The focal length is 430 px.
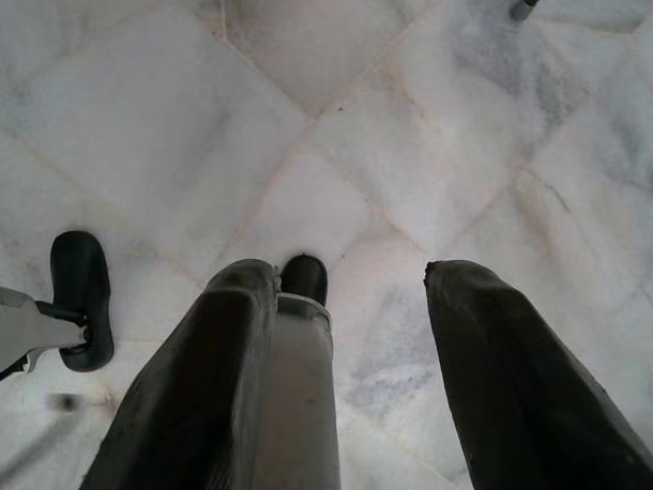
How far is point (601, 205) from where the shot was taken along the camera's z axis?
0.659 m

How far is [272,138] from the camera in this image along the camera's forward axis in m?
0.608

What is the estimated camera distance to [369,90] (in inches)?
24.09

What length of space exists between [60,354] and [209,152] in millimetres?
342

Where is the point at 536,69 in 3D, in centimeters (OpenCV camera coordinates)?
(31.0, -25.9, 62.7)

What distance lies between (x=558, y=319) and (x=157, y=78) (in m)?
0.694

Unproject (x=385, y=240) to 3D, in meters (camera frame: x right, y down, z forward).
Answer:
(0.087, -0.007, 0.634)

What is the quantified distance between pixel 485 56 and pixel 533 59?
7.4 centimetres

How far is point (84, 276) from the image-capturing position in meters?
0.584

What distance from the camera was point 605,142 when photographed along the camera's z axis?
649 millimetres

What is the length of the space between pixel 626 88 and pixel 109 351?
2.811 feet

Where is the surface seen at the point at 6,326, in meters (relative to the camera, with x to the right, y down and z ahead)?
(-0.298, 0.076, 0.404)

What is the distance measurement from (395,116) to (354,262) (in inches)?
8.65

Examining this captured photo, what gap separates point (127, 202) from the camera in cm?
60.4

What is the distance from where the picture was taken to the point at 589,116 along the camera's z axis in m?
0.642

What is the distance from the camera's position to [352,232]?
62.9cm

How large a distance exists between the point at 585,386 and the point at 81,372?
0.701 m

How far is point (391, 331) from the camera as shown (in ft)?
2.125
